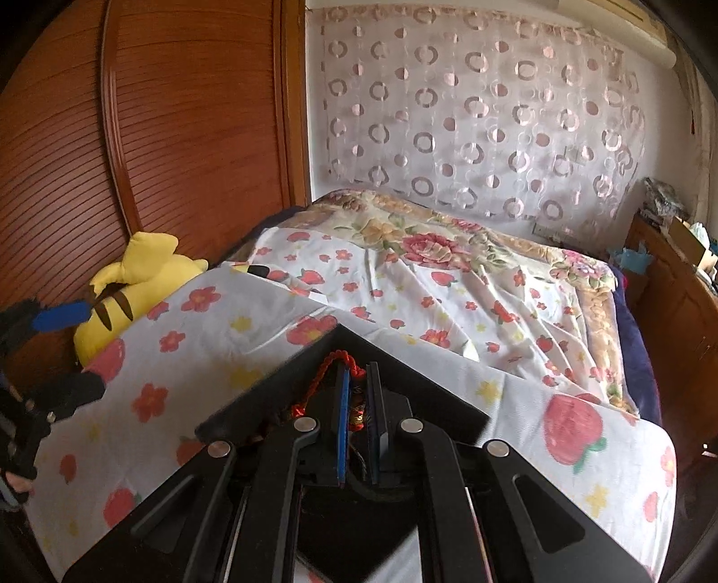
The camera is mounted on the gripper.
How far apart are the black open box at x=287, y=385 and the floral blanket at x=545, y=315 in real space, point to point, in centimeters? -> 78.3
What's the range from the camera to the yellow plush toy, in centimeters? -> 48.5
